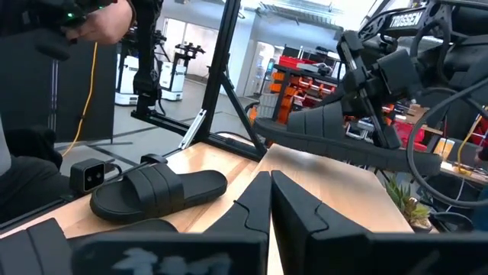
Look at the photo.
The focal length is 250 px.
the black slide near x=153, y=193 measured length (cm) = 24.4
the black slide near x=153, y=193 width estimate (cm) = 9.1
the black slide near x=153, y=193 range from camera (cm) = 39.5
